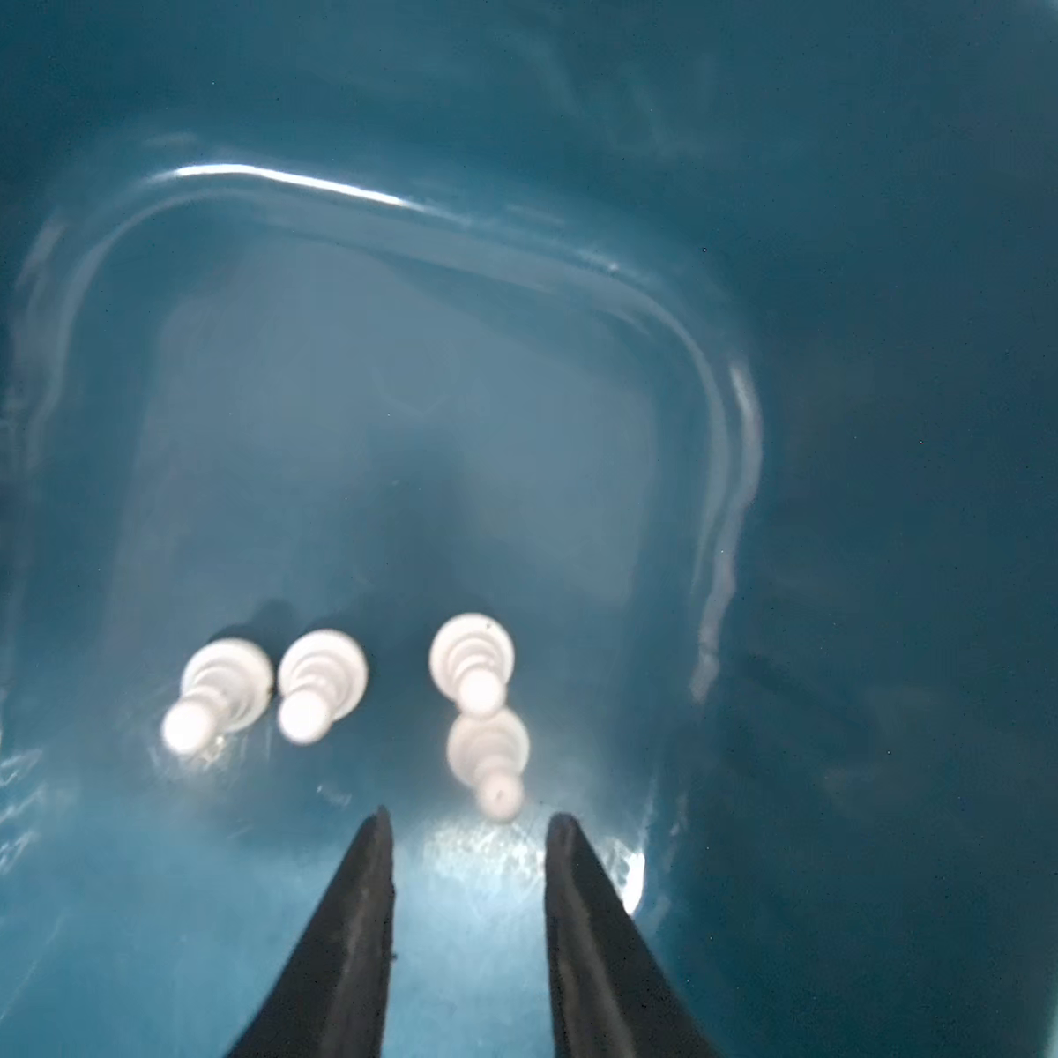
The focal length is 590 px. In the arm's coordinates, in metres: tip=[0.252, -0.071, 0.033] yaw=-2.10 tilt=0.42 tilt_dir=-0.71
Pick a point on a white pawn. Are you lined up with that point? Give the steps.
White pawn: pixel (324, 666)
Where the gripper would land: (458, 785)
Offset right in the picture ≈ -0.025 m
Offset up in the picture ≈ 0.025 m
Picture right, in the arm's axes = (cos(yaw), sin(yaw)) = (cos(-2.10), sin(-2.10)) = (-0.505, -0.863)
Picture up, in the arm's axes = (-sin(yaw), cos(yaw)) = (0.863, -0.505)
Move = offset right × picture right + offset up × picture up = -0.025 × (-0.505, -0.863) + 0.025 × (0.863, -0.505) = (0.034, 0.009) m
New position = tip + move = (0.252, -0.071) + (0.034, 0.009) = (0.286, -0.062) m
Distance to move = √(0.034² + 0.009²) = 0.035 m
Lined up (within 0.02 m)? 0.035 ≥ 0.02, so no
